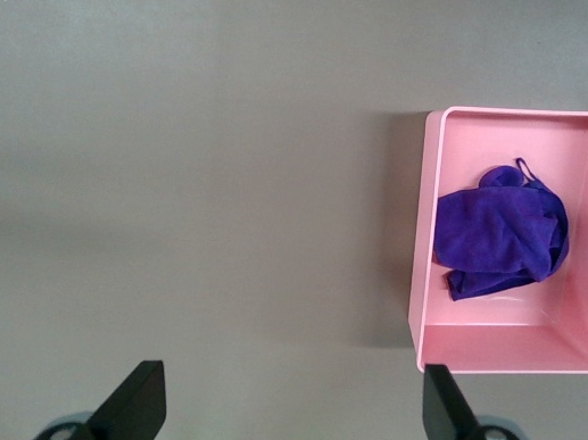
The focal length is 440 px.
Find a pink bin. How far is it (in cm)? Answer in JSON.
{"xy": [554, 325], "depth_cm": 64.1}
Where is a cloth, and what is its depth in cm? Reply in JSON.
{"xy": [500, 231], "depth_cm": 56.5}
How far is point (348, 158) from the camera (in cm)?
56.8
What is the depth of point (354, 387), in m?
0.66
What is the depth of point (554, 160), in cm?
57.9
